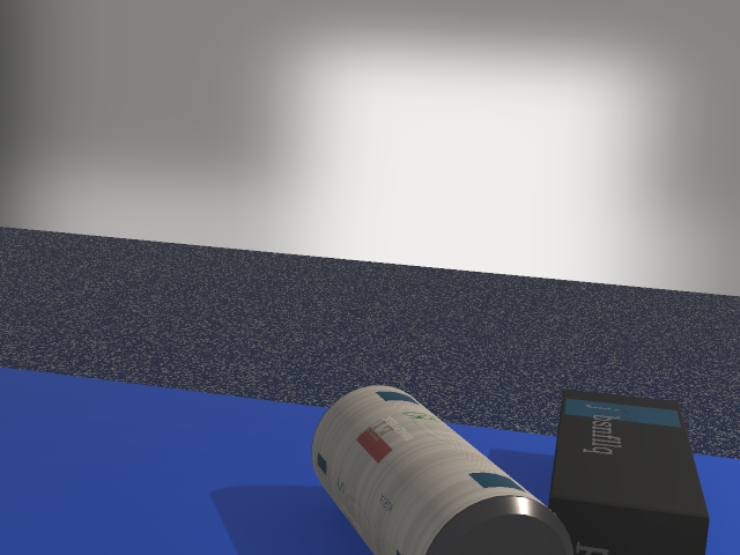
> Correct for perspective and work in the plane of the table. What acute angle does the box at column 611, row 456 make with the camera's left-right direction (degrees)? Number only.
78
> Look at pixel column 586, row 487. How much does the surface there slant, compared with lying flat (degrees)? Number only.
0
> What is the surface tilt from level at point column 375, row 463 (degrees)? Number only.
52
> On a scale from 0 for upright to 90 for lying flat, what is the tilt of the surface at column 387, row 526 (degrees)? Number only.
11
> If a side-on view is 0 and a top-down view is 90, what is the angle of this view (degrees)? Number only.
10
